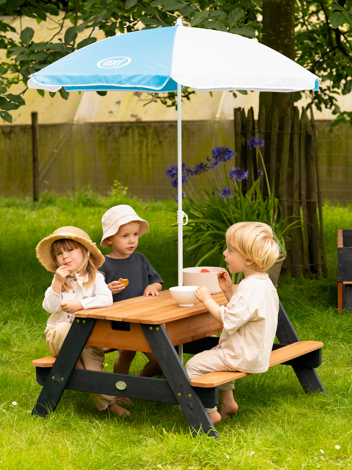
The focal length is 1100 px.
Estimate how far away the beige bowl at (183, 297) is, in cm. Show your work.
Edge pixels: (169, 288), (197, 288)
True size: about 15.0 cm
Apparent size = 197 - 169 = 28 px
Depth = focal length * true size / apparent size = 1100 * 15.0 / 28 = 589.3 cm
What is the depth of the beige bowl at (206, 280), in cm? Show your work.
Edge pixels: (183, 268), (221, 290)
True size: about 24.9 cm
Apparent size = sqrt((221 - 183)^2 + (290 - 268)^2) = 44 px
Depth = focal length * true size / apparent size = 1100 * 24.9 / 44 = 622.5 cm
